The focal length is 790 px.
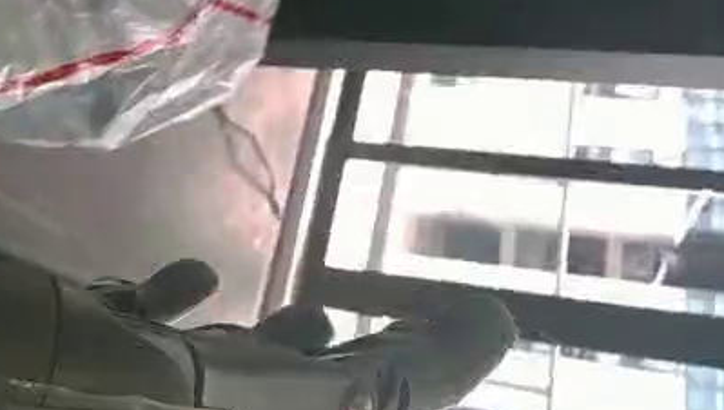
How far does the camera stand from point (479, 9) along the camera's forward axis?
0.406m

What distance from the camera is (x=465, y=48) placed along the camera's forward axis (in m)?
0.405

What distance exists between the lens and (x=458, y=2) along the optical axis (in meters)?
0.410

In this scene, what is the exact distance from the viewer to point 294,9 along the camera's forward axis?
0.435m

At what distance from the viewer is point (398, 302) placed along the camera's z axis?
3.016 m
